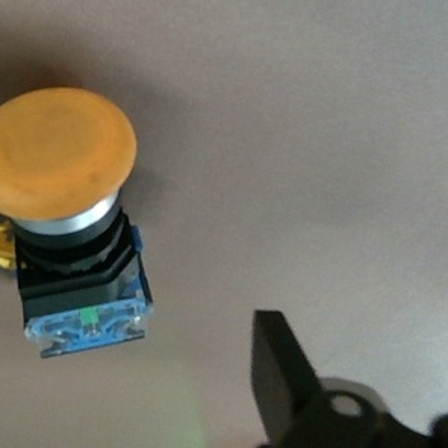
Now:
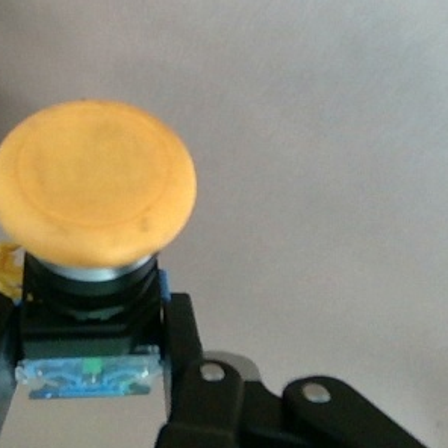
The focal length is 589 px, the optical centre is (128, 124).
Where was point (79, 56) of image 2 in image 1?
out of view
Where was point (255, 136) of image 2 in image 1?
out of view
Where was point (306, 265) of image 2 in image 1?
out of view
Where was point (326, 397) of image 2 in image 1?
on the gripper
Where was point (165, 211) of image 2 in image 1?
moved
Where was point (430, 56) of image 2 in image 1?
out of view
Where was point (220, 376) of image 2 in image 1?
on the gripper
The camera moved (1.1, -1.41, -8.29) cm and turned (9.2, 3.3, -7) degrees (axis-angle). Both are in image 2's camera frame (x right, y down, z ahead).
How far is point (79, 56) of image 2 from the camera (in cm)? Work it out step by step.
Match in image 1: out of view, so can't triangulate
Depth: about 20.1 cm
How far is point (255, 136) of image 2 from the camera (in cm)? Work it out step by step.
Match in image 1: out of view, so can't triangulate
Depth: about 23.3 cm
